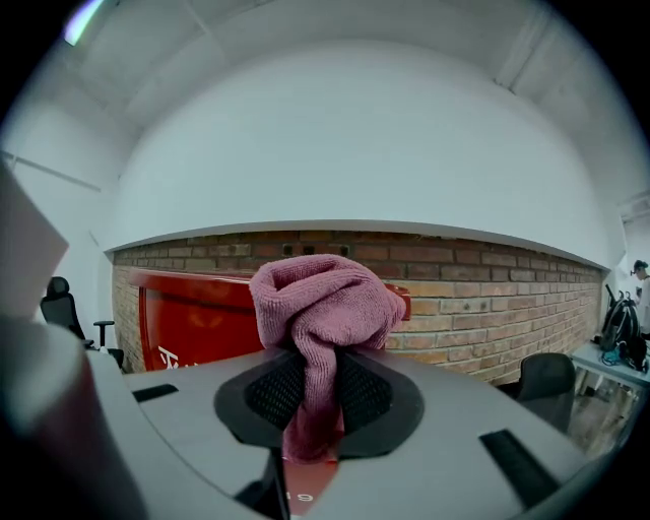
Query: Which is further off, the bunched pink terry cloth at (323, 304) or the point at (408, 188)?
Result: the point at (408, 188)
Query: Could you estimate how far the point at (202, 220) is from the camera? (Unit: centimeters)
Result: ~44.3 cm
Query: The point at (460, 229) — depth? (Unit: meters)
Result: ~0.331 m
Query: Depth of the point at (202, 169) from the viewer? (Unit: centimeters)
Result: ~46.6 cm
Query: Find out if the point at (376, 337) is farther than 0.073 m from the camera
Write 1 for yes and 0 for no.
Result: 1
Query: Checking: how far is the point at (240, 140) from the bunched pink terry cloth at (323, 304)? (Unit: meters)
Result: ~0.689 m
